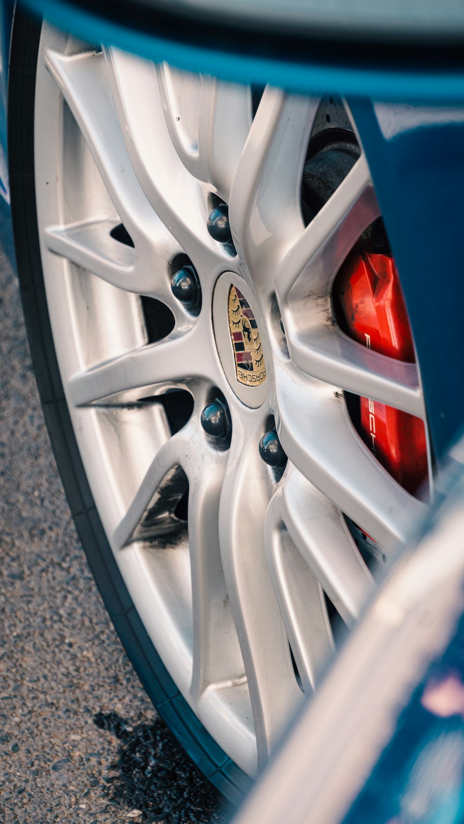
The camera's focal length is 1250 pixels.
Which is closer to the camera if you compare point (x=292, y=184) and the car wheel at (x=205, y=372)?
A. the car wheel at (x=205, y=372) B. point (x=292, y=184)
B
I'd like the distance from the camera to the wheel center cap.
A. 1027 mm B. 679 mm C. 448 mm
B
In this picture, how far from the camera is the wheel spoke at (x=256, y=594)?
A. 336 mm B. 675 mm
B
